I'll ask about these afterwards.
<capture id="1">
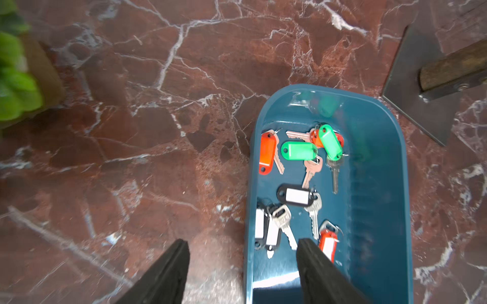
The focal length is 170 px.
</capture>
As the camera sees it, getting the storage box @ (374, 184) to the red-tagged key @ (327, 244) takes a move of 5 centimeters to the left, 7 centimeters down and 1 centimeter forward.
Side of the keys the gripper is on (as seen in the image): left
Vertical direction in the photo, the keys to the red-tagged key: down.
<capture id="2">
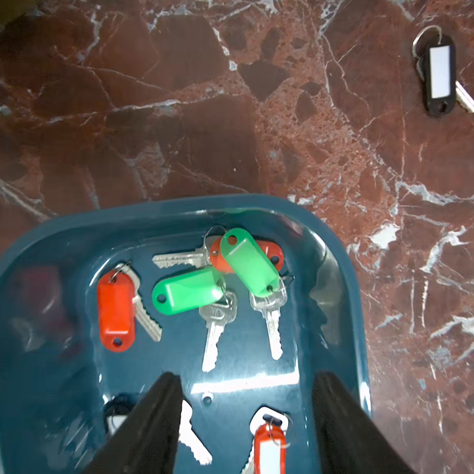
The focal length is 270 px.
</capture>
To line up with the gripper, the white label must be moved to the left in this image.
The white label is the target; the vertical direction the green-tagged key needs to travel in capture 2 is up.
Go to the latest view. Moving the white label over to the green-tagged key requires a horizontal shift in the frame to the left.
